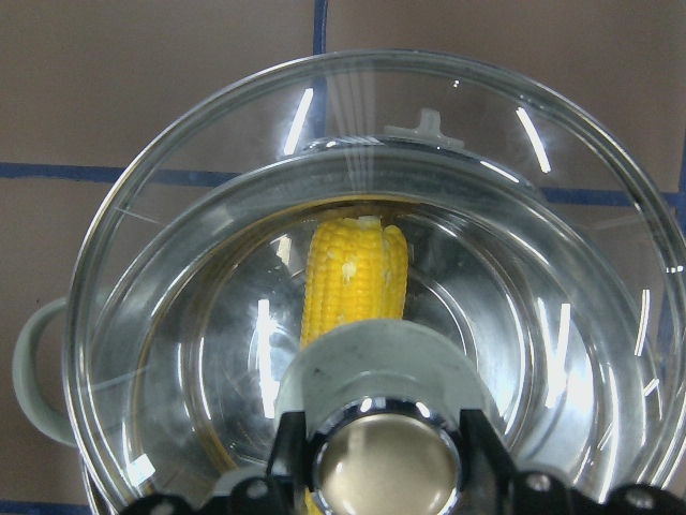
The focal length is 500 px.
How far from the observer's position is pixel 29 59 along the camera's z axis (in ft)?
1.04

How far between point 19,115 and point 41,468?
23.6cm

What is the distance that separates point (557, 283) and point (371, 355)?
10.1cm

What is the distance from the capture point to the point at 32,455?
336 mm

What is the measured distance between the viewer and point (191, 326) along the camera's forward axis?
0.26 meters

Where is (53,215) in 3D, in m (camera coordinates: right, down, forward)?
(-0.192, -0.029, 0.327)

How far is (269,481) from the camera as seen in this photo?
113 mm

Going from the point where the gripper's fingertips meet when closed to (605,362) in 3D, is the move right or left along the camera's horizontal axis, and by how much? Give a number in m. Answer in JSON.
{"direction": "right", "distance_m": 0.099}

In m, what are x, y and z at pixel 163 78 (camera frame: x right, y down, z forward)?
(-0.115, -0.115, 0.317)

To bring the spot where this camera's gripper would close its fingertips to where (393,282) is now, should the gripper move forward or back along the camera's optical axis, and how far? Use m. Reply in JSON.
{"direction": "forward", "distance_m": 0.081}

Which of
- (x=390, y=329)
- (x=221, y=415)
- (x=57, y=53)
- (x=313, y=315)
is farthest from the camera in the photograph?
(x=57, y=53)

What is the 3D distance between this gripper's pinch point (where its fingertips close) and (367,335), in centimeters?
3.4

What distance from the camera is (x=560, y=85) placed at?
315 millimetres

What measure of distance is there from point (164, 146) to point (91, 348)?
3.38 inches

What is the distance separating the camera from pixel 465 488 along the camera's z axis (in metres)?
0.14

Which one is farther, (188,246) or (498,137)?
(498,137)

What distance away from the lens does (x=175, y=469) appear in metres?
0.23

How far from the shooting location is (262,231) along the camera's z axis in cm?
23.3

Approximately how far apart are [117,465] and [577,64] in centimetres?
33.6

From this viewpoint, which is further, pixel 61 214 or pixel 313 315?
pixel 61 214

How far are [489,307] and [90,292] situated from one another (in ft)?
0.67

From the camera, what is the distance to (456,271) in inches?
11.29

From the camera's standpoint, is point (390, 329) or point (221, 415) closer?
point (390, 329)

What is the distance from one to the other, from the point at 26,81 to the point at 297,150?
0.23 meters

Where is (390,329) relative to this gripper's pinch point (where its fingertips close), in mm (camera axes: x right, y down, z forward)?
(3, -35, 1)

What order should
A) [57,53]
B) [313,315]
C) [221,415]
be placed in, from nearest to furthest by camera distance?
[313,315], [221,415], [57,53]

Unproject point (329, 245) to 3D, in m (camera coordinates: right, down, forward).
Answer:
(-0.007, -0.007, 0.239)
